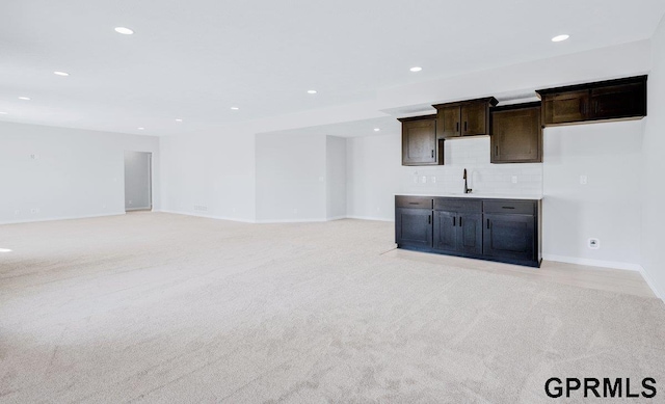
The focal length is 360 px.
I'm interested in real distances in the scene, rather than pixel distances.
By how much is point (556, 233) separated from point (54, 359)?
5451 mm

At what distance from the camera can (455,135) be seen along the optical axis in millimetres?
5238

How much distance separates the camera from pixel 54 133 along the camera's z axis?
9.57 metres

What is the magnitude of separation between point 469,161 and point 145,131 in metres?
9.31

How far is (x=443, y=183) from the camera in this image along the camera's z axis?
592 cm

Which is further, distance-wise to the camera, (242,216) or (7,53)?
(242,216)

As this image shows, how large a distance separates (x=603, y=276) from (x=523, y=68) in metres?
2.66

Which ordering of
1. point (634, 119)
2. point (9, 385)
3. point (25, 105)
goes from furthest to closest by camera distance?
point (25, 105) > point (634, 119) > point (9, 385)

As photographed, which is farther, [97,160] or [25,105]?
[97,160]

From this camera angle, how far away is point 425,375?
206 centimetres

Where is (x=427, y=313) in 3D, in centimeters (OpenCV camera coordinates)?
(80, 94, 301)

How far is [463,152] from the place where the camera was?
562 centimetres

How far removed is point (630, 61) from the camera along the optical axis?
12.6 feet

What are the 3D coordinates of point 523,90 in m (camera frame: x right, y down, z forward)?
(2.42, -1.41, 4.54)

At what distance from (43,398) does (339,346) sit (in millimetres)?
1636

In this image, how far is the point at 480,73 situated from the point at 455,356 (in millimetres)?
3898

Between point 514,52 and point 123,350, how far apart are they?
474 centimetres

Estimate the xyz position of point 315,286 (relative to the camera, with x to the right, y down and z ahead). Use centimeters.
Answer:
(-18, 88, 375)

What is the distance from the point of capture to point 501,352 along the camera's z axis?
91.5 inches

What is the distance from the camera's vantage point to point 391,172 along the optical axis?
9.12 meters

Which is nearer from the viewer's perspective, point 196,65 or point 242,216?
point 196,65

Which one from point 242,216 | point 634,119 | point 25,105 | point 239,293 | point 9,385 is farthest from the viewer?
point 242,216

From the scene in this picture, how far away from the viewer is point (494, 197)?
4773mm
